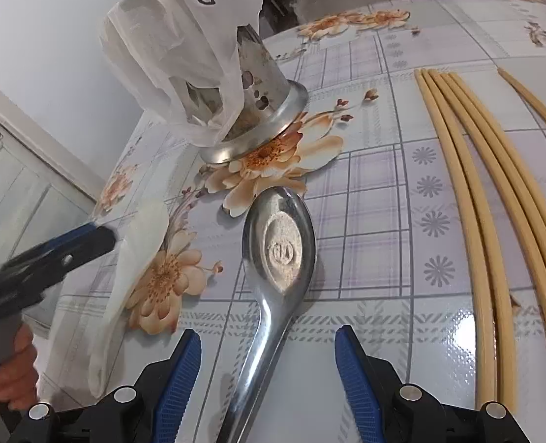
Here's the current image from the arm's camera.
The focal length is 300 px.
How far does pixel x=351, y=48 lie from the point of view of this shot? 0.285 meters
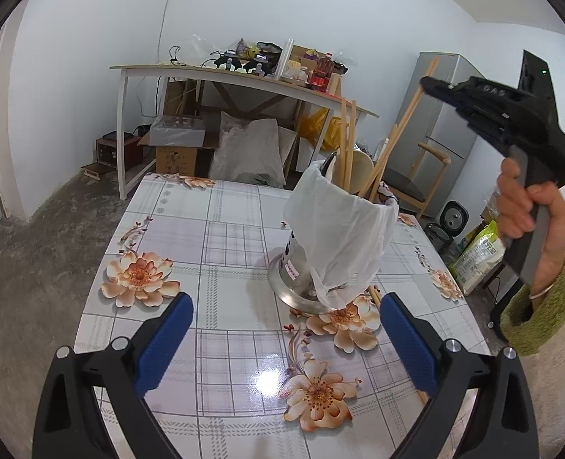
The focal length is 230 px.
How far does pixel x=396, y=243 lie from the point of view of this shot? 0.505 meters
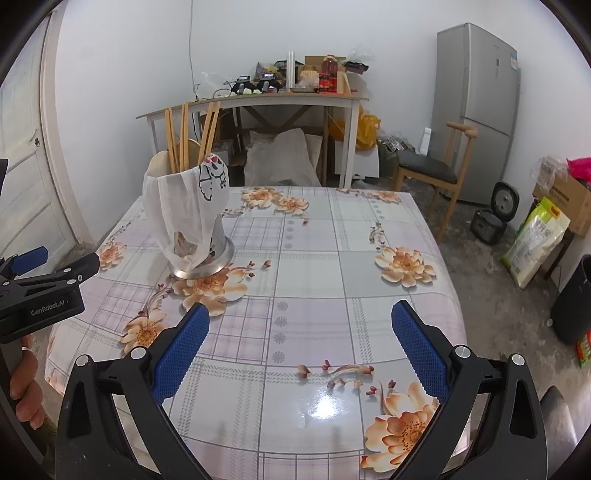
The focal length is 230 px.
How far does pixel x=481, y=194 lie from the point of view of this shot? 1.558 meters
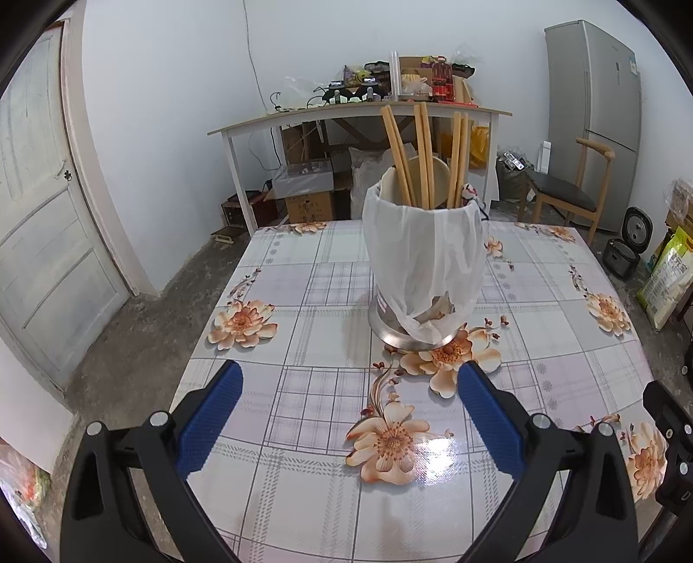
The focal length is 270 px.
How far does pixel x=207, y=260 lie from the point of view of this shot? 1.467 meters
